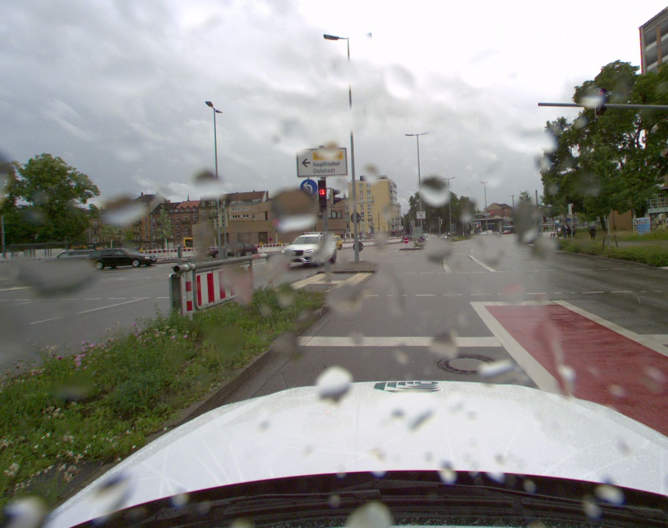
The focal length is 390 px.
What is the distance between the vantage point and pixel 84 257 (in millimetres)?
36859

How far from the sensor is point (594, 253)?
20.2 metres

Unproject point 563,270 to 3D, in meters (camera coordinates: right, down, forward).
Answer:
(8.98, 0.29, 14.04)

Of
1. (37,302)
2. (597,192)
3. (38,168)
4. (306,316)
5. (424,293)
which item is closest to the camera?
(306,316)

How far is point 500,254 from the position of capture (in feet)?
83.8

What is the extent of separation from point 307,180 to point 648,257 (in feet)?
46.0

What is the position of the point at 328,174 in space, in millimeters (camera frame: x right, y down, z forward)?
(-99, -3007, 13298)

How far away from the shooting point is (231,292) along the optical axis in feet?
27.1

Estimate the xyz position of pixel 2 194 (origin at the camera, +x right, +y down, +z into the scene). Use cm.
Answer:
(-6307, -1394, 8774)

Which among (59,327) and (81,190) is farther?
(81,190)

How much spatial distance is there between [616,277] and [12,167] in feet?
347

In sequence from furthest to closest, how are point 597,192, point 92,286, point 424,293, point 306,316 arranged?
point 597,192 → point 92,286 → point 424,293 → point 306,316

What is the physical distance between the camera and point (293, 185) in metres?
13.4

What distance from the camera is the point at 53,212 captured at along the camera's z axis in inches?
3498

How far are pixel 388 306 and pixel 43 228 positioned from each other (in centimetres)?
9225

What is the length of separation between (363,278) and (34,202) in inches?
3470

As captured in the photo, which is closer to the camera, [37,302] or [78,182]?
[37,302]

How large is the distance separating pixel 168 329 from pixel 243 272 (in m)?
2.69

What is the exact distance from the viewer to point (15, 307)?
11.2 meters

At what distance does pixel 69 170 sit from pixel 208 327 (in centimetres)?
9666

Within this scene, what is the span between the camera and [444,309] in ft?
25.5

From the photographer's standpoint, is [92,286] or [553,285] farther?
[92,286]

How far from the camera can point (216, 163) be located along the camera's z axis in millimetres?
33444
